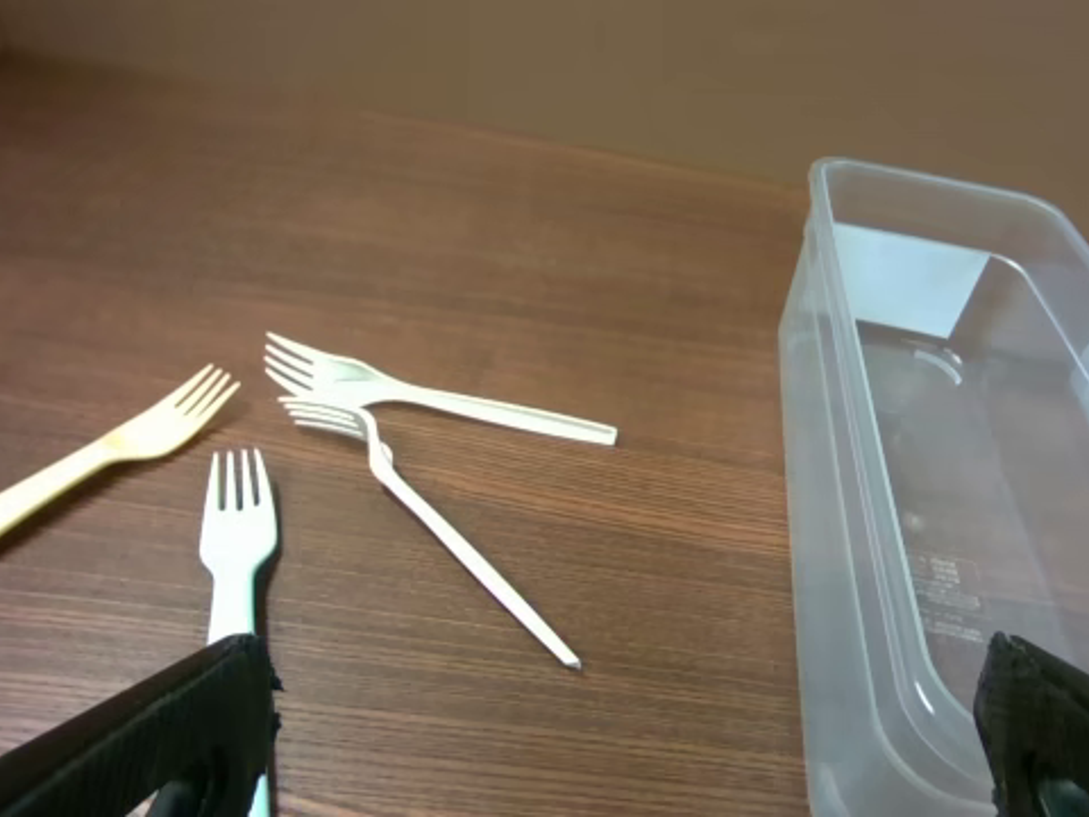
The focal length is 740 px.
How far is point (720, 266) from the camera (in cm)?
47.9
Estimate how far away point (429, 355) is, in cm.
37.0
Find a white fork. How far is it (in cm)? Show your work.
Location: (237, 525)
Endpoints: (200, 549), (274, 543)
Size in pixels = √((274 - 200)² + (549 - 543)²) = 74 px
True size ≈ 2.6 cm
Distance from the camera = focal length · true size / size in pixels = 740 · 2.6 / 74 = 26.0 cm
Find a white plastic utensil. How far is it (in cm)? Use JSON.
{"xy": [348, 420], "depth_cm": 32.5}
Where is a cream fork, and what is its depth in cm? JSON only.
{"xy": [171, 420], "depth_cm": 30.8}
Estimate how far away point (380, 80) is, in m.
0.572
